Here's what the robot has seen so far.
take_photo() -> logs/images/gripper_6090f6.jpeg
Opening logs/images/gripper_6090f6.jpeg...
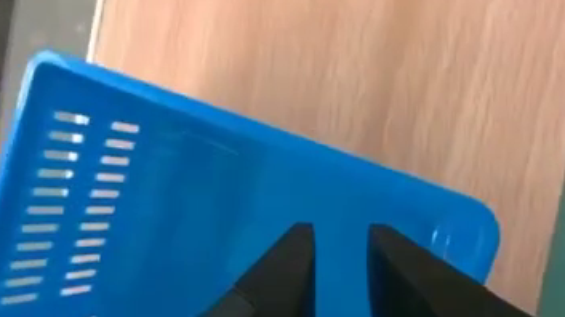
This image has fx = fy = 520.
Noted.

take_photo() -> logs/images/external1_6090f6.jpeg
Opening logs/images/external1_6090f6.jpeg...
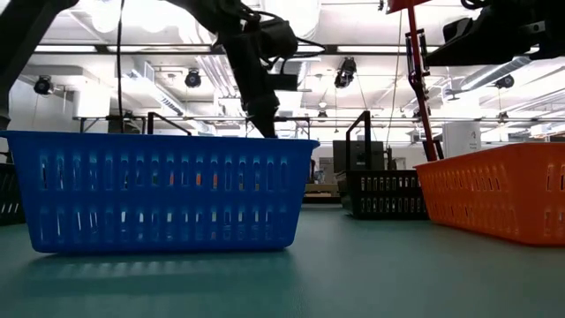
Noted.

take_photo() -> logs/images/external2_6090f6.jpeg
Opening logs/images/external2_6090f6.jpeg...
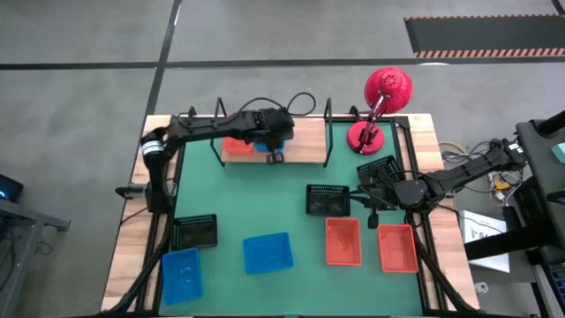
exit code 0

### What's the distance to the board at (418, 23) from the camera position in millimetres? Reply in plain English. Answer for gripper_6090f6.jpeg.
173 mm, roughly.

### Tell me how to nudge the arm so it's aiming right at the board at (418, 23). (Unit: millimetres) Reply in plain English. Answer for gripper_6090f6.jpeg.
It needs 31 mm to the right and 38 mm up.

